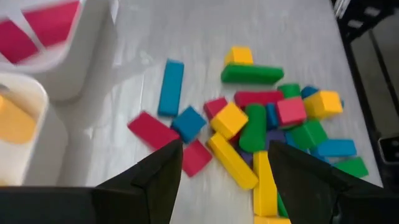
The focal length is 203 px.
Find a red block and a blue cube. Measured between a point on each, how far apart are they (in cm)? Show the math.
Red block: pixel (153, 130), depth ≈ 23.5 cm
Blue cube: pixel (189, 122), depth ≈ 23.5 cm
Offset across the image ≈ 4.3 cm
Depth offset = 23.5 - 23.5 = 0.0 cm
Total distance = √(offset across the image² + depth offset²) = √(4.3² + 0.0²) = 4.3 cm
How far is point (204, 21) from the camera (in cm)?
33.8
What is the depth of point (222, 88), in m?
0.300
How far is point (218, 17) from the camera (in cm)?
35.0
